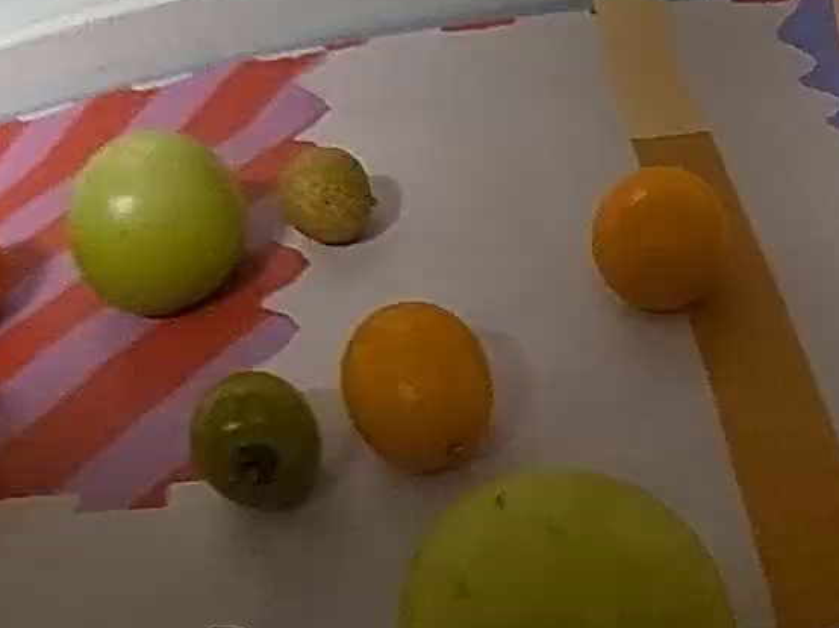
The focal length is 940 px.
In the camera's view, which way would the orange seen at (x=415, y=386) need to slide to line up with the large yellow-green fruit seen at (x=567, y=621): right or left?
right
Is the large yellow-green fruit seen at (x=567, y=621)'s pixel column index in the image lower than the small tan fruit seen at (x=324, y=192)'s?
no
Cropping slivers off the image's upper edge, which object is lost sooner, the orange seen at (x=415, y=386) or the green apple-like fruit seen at (x=153, y=223)?
the green apple-like fruit
To blur out the small dark-green fruit seen at (x=256, y=442) for privacy, which half of the image should I blur, right or left?
left
If every pixel's x were replaced by width minus x, which side would the green apple-like fruit seen at (x=153, y=223) land on, left or right?
right
If the items were listed from top to bottom as they appear in the image, would the small dark-green fruit seen at (x=256, y=442) come after the small tan fruit seen at (x=324, y=192)?
yes
